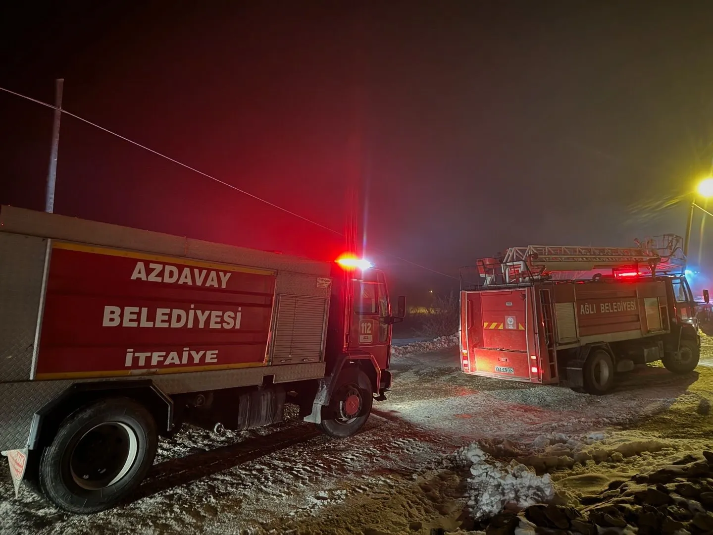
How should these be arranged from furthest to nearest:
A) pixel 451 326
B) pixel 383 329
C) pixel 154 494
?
pixel 451 326 > pixel 383 329 > pixel 154 494

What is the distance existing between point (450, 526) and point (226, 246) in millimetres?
3745

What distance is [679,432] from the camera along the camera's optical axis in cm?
598

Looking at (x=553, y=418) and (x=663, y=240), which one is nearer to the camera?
(x=553, y=418)

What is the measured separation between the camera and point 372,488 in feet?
13.5

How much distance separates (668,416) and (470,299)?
448 centimetres

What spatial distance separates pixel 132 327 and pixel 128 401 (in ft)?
2.39

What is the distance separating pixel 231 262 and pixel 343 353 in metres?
2.36

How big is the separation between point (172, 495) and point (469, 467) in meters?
3.34

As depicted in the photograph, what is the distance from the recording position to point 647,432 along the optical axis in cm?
597

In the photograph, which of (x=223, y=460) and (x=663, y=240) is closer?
(x=223, y=460)

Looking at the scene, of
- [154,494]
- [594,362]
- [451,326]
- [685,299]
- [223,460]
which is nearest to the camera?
[154,494]

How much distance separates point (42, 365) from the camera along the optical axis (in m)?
3.35

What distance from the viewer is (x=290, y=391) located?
5.86 m

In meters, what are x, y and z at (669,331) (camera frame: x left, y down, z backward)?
(-9.72, 1.99, -11.80)

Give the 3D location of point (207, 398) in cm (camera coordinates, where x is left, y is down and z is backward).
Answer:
(183, 160, -466)

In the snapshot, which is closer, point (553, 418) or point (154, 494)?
point (154, 494)

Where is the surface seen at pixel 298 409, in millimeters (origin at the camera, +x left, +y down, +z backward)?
(1123, 2747, -7340)

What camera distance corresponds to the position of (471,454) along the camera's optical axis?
4688 mm

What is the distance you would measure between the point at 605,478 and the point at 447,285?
130 ft

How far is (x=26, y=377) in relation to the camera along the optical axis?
3268mm

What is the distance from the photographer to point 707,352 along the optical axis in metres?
16.0

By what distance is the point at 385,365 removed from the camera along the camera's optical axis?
6980 millimetres
